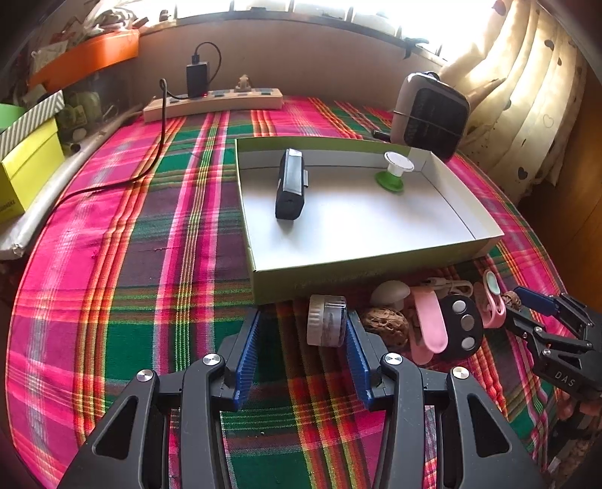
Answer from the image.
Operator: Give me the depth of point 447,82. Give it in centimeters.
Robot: 38.6
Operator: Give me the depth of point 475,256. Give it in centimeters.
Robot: 17.7
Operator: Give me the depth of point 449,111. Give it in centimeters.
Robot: 23.5
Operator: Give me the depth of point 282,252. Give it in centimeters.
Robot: 15.7
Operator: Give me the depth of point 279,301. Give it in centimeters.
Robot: 13.6
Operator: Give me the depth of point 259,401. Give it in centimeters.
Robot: 10.1
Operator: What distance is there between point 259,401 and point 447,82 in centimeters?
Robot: 72.0
